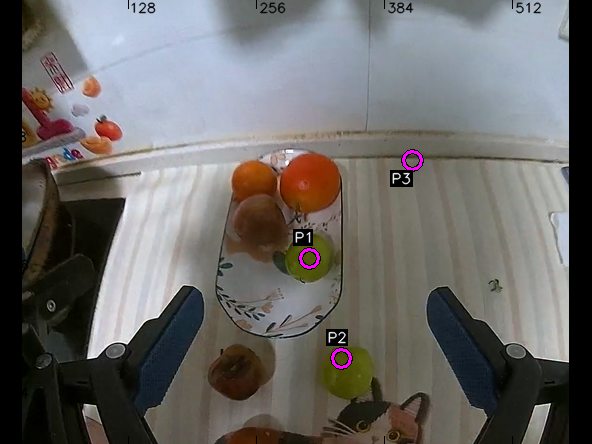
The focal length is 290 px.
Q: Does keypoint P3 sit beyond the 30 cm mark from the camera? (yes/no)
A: Yes.
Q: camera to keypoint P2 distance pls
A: 28.0 cm.
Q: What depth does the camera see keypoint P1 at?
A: 32.8 cm.
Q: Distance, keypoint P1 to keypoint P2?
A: 11.7 cm.
